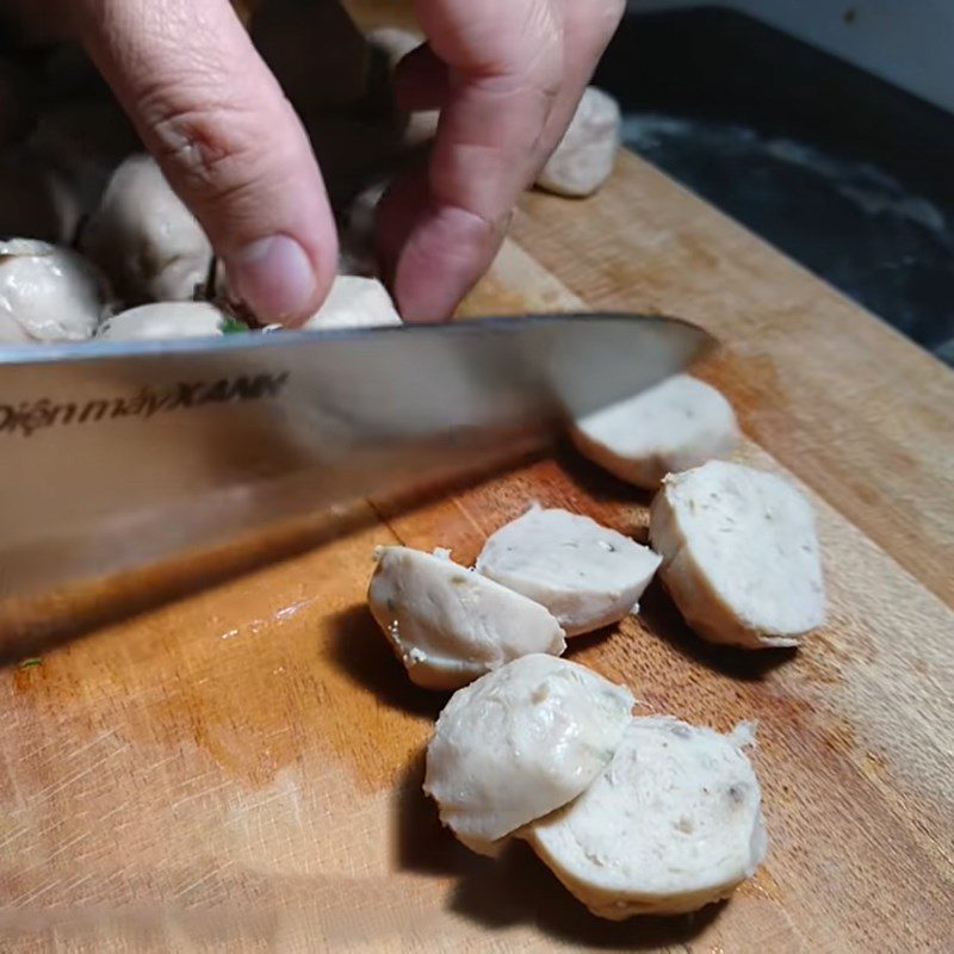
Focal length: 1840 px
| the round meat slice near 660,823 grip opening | 3cm |
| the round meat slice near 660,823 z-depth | 26cm |
